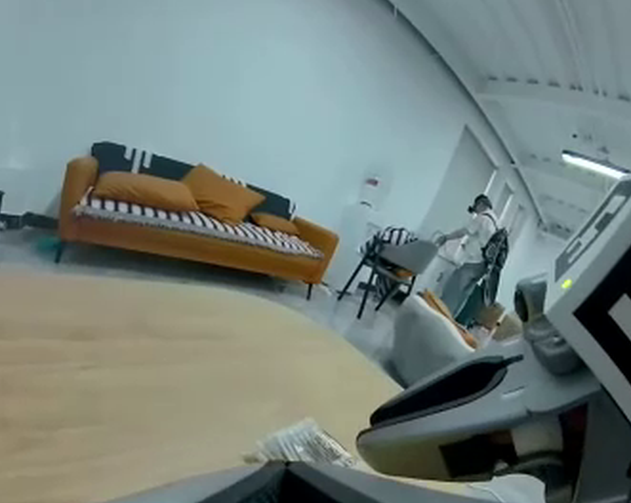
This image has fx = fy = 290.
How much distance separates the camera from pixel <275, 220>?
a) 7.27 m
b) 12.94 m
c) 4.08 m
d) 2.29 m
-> d
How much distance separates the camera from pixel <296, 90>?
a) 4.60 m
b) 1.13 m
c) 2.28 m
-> c
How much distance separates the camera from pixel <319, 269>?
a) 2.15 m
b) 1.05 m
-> a
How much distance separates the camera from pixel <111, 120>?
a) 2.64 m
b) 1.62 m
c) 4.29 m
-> b
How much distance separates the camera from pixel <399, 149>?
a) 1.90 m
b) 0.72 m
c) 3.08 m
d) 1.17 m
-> c
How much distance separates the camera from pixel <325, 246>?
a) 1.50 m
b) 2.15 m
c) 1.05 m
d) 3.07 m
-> b
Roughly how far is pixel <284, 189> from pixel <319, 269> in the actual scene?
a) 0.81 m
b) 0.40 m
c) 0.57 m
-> a
